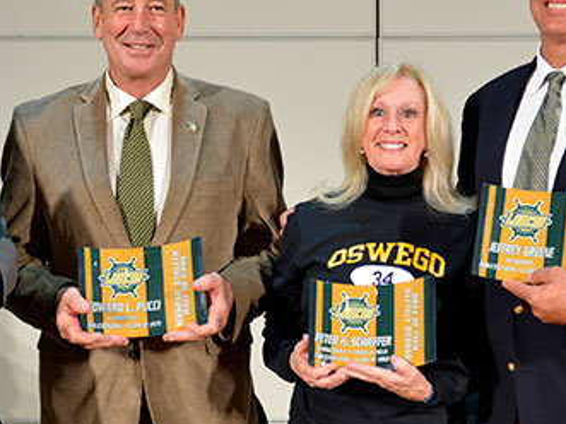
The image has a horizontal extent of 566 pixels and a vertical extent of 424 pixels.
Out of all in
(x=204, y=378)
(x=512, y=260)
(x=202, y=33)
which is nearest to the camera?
(x=512, y=260)

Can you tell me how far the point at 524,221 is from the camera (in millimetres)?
2062

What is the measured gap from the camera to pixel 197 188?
249 cm

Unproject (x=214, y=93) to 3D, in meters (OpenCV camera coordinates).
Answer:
(-0.16, -0.27, 2.63)

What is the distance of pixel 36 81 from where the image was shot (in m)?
4.64

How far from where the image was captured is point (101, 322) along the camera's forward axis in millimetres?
2274

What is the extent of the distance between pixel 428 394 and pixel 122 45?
997mm

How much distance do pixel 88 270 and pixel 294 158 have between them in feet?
7.99

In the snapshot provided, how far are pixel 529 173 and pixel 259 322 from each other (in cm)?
249

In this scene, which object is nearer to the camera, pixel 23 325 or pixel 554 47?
pixel 554 47

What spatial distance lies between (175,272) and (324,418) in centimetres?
45

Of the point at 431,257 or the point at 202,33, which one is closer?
the point at 431,257

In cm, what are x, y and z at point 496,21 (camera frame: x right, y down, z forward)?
(86, -77, 455)

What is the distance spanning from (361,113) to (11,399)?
2785 millimetres

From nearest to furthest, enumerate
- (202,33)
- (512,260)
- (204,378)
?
(512,260) < (204,378) < (202,33)

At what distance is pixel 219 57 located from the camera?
15.1 ft

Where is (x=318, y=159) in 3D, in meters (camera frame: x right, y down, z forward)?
(0.15, -0.21, 4.63)

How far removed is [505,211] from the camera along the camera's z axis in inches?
81.7

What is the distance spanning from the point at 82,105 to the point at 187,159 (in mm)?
271

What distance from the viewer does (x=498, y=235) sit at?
2081 millimetres

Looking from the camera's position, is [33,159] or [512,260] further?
[33,159]

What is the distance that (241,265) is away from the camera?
2.51 meters

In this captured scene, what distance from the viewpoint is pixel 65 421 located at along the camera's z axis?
2480 mm
